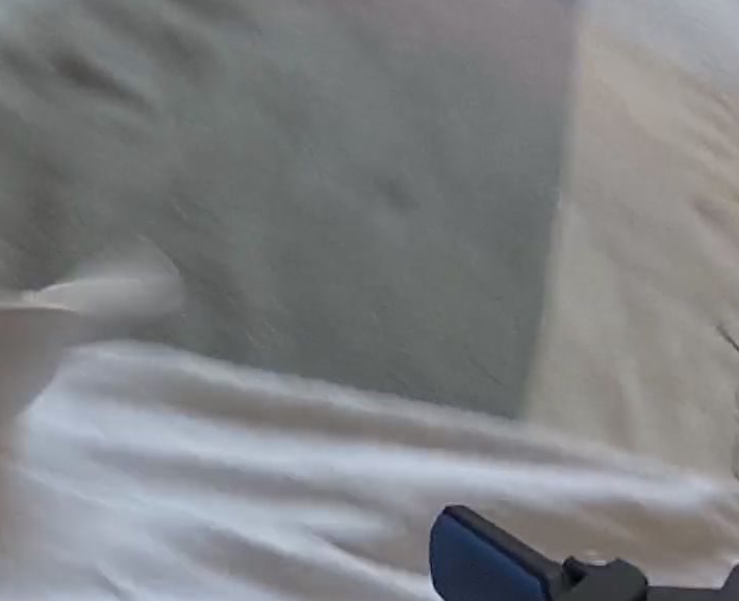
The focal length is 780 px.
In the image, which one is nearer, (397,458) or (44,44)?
(397,458)

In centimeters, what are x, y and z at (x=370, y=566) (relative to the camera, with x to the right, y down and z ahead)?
(0.2, 6.5, 18.6)

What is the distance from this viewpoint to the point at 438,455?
0.210m

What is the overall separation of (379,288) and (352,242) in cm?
1.8

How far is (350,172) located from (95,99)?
3.48 inches

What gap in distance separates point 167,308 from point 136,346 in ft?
0.048

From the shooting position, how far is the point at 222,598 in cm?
17.0

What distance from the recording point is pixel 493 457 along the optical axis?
0.707 ft

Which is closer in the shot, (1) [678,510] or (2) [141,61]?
(1) [678,510]

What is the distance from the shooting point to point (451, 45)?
12.58 inches

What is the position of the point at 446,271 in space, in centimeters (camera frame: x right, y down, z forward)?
(2.4, -0.9, 24.7)

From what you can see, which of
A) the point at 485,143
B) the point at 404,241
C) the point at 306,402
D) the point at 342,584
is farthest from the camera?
the point at 485,143

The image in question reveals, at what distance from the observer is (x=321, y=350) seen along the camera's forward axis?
216mm

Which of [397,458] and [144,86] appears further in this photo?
[144,86]

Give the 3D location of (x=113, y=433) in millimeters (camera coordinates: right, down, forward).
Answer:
(-62, 33, 183)

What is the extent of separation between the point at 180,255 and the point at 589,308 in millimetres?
137

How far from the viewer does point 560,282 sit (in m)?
0.262

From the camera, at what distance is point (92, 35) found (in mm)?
259

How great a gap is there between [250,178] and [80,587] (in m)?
0.136

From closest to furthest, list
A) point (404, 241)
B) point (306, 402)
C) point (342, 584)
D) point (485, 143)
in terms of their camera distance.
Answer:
point (342, 584) → point (306, 402) → point (404, 241) → point (485, 143)

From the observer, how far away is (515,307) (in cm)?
24.9

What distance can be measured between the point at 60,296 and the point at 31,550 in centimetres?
7.1

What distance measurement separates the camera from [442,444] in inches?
8.36
